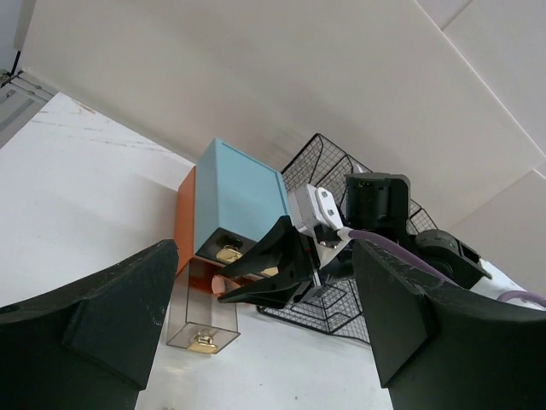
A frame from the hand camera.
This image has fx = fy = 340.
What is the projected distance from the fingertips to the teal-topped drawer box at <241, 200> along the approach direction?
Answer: 0.267 m.
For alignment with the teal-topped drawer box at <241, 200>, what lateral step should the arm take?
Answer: Left by 0.047 m.
